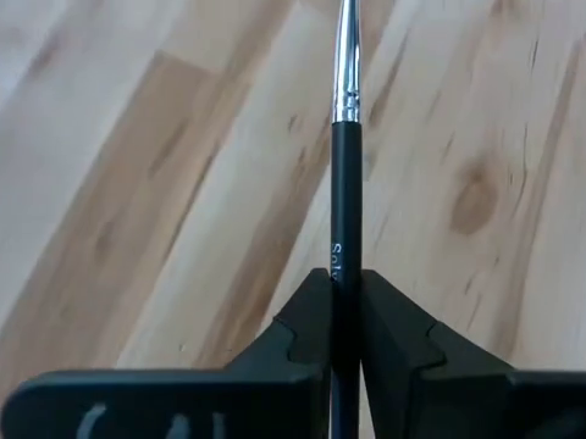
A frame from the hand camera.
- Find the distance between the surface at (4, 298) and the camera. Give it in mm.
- It's about 152 mm away.
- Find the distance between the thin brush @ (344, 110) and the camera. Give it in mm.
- It's about 97 mm away.
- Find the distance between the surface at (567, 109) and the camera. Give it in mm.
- It's about 179 mm away.
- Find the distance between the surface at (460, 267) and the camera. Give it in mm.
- It's about 162 mm away.
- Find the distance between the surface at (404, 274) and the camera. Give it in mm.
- It's about 160 mm away.
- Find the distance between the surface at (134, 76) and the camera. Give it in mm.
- It's about 172 mm away.
